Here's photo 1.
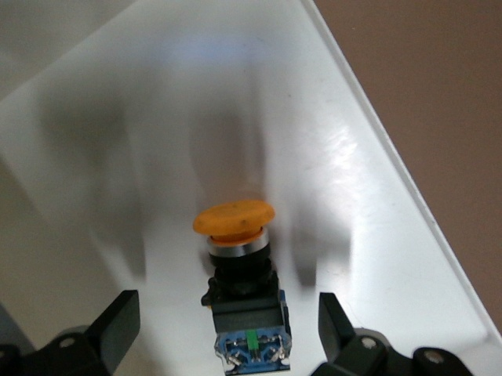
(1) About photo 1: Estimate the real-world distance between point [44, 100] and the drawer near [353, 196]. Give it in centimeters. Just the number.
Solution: 17.5
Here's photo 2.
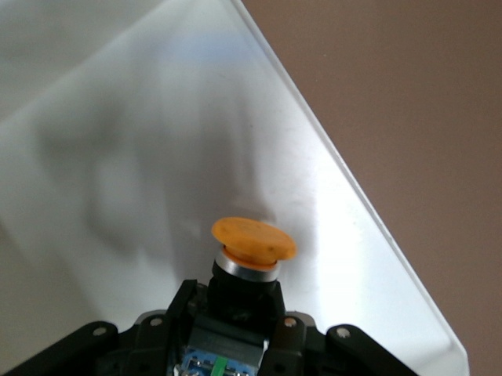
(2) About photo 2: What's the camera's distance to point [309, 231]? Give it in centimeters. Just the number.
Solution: 17.1
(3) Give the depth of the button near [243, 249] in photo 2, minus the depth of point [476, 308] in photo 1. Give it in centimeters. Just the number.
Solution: -2.8
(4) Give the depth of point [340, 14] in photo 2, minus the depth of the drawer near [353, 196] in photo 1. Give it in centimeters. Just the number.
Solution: 18.7
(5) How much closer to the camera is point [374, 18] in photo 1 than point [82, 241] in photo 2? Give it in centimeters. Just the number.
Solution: 2.6
